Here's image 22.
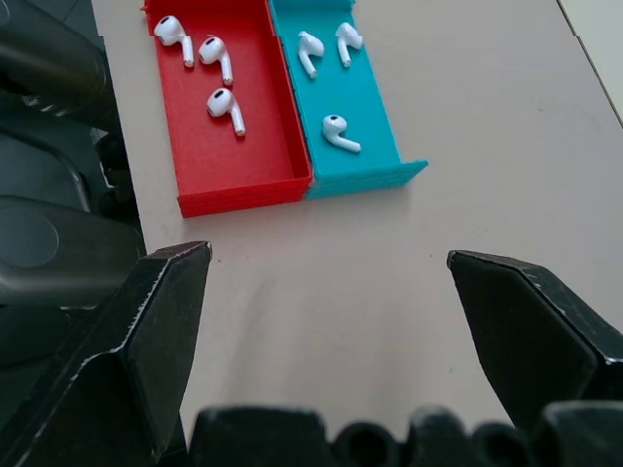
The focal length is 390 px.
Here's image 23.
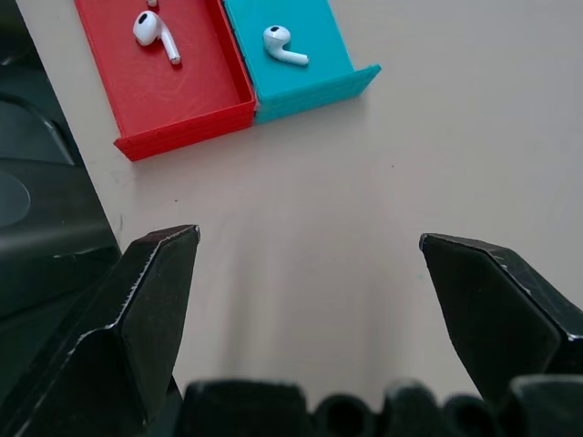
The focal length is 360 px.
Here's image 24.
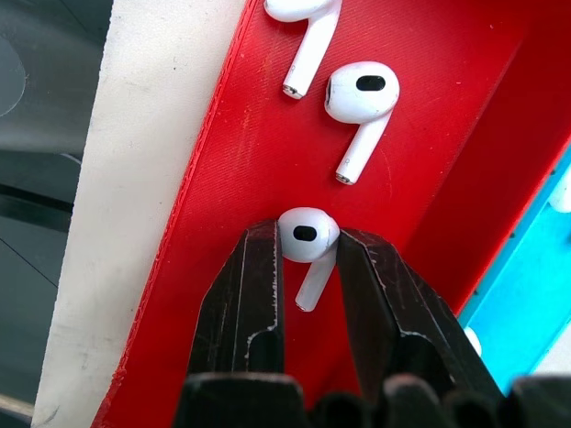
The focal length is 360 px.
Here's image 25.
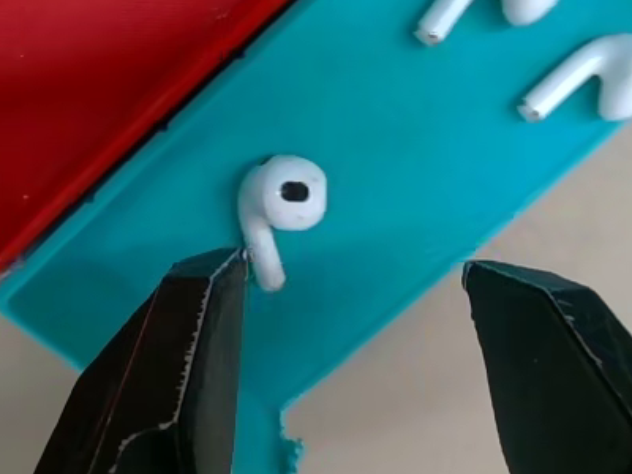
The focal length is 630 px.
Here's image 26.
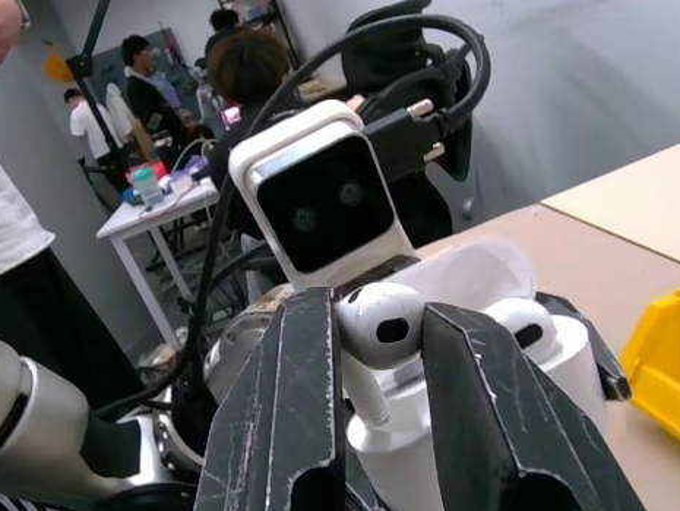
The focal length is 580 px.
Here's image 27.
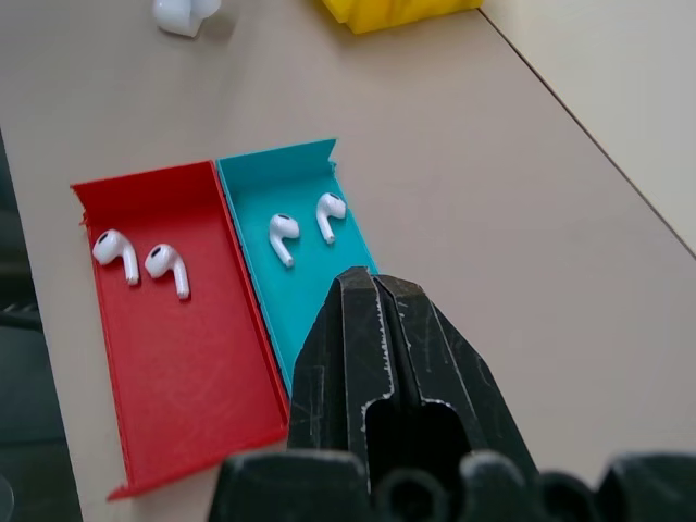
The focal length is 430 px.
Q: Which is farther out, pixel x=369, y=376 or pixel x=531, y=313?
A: Pixel x=531, y=313.
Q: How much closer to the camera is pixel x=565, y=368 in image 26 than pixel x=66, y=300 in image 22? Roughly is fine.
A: 21 cm.
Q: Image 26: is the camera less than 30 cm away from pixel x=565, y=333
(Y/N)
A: Y.
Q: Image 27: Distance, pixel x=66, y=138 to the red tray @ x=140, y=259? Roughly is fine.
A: 10 cm.
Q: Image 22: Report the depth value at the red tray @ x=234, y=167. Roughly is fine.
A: 23 cm.
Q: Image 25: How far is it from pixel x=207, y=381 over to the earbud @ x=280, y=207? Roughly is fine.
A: 6 cm.
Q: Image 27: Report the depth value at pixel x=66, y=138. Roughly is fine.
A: 27 cm.
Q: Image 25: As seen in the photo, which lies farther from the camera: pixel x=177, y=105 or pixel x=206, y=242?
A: Pixel x=206, y=242.
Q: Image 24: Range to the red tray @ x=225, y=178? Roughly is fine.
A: 10 cm.
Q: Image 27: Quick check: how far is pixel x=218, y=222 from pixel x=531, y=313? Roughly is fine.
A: 19 cm.
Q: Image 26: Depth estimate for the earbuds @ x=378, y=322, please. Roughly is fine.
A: 9 cm.
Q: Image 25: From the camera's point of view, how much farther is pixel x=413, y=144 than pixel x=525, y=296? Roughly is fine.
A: 4 cm.
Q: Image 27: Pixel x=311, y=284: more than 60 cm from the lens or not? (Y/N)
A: N.
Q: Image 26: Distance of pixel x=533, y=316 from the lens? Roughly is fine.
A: 15 cm.
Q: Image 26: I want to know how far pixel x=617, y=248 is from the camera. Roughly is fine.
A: 58 cm.
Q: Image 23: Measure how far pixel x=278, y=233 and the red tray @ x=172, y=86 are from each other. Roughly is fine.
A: 10 cm.
